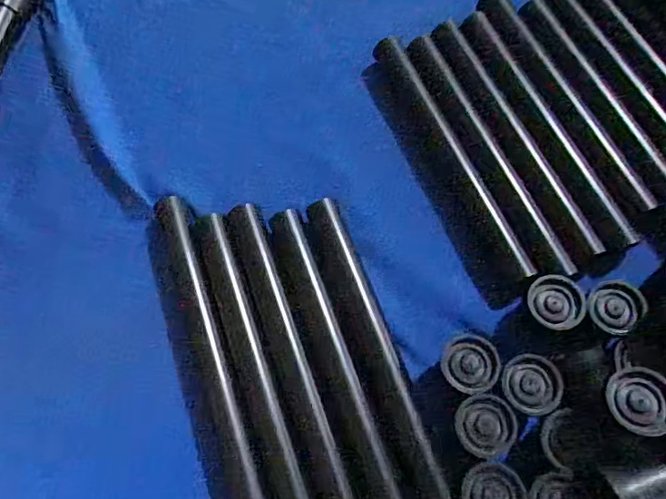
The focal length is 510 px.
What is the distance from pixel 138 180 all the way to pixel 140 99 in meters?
0.084

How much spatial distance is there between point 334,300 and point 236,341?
0.070 meters

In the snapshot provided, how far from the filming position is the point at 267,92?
0.446 metres

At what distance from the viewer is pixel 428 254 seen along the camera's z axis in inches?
15.00

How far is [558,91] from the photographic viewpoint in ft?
1.316

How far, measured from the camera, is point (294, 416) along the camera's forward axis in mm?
326

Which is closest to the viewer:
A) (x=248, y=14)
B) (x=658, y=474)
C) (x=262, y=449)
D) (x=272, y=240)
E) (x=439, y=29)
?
(x=658, y=474)

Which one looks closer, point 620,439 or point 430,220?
point 620,439

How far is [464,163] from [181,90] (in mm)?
253

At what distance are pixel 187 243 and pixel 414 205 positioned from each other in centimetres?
17.0

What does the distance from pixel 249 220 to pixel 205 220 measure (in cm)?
3.2

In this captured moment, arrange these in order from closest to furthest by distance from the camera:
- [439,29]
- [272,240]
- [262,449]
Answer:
[262,449] → [272,240] → [439,29]

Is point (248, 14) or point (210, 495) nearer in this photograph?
point (210, 495)

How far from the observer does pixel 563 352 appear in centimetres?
31.3

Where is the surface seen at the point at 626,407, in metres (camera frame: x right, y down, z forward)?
(0.156, 0.084, 0.273)

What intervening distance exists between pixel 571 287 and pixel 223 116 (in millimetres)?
305

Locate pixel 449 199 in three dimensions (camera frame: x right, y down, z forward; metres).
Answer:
(0.086, -0.037, 0.381)

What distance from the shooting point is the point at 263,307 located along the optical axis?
13.79 inches

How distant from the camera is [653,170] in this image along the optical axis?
0.363m

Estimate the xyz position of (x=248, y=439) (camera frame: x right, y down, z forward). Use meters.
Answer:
(-0.053, 0.118, 0.319)

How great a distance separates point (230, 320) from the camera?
0.344m

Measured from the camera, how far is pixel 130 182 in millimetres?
405

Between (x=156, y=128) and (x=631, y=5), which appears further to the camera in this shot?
(x=631, y=5)
